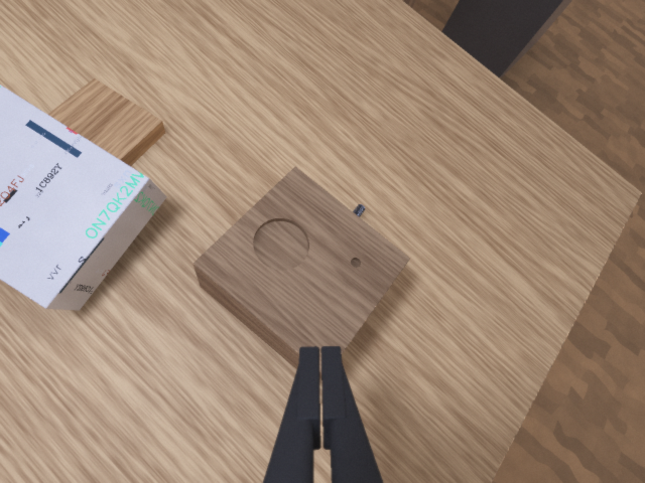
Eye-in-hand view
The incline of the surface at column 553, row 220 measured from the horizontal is 0°.
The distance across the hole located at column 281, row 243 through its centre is 1.5 in.
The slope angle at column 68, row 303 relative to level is 90°.
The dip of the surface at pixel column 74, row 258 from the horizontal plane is 12°.
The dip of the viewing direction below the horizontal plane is 65°.
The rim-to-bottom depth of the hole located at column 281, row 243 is 0.2 in.
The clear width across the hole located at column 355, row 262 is 0.3 in.
